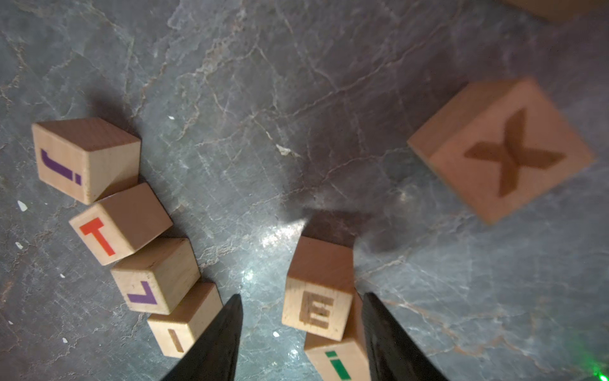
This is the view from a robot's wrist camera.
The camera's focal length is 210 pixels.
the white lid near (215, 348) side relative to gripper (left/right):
Not in the image.
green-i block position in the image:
(336, 362)
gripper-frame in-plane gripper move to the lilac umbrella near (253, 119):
Not found.
